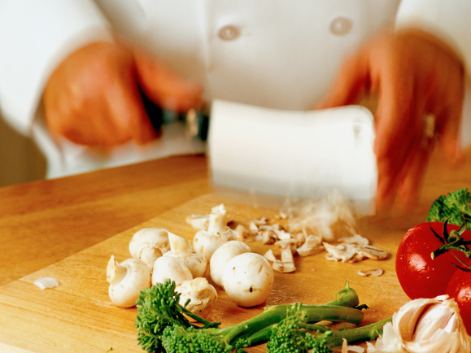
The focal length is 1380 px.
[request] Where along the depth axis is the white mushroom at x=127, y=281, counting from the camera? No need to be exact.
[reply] 109 cm.
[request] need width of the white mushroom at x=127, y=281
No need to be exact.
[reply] 4 cm.
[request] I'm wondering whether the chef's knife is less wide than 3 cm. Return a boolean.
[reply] False
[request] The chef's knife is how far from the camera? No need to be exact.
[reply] 120 cm.
